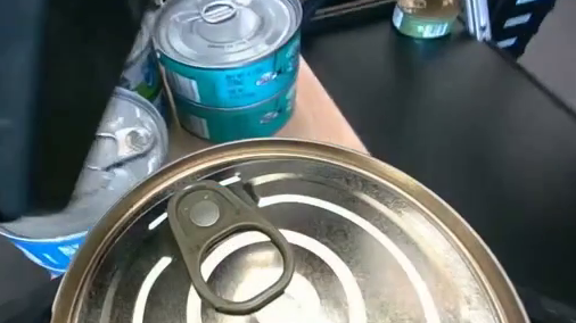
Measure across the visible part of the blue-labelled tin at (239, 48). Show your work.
Actual span ≈ 7.9 cm
Opposite edges: (156, 48), (298, 48)
Span in pixels = 298 - 156 = 142 px
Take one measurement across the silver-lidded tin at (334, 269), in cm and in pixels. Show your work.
Actual span ≈ 9.0 cm
Opposite edges: (71, 269), (501, 269)
Span in pixels = 501 - 71 = 430 px
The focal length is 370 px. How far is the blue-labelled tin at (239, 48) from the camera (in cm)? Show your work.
Distance = focal length * actual span / span in pixels = 370 * 7.9 / 142 = 20.6 cm
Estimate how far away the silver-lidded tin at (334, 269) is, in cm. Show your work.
Distance = focal length * actual span / span in pixels = 370 * 9.0 / 430 = 7.7 cm
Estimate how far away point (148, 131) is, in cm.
16.5
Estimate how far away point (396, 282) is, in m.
0.082
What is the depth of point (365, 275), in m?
0.084
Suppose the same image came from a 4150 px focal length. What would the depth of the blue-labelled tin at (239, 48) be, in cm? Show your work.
Distance = focal length * actual span / span in pixels = 4150 * 7.9 / 142 = 230.9 cm
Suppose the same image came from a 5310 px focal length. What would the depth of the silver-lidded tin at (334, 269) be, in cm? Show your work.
Distance = focal length * actual span / span in pixels = 5310 * 9.0 / 430 = 111.1 cm
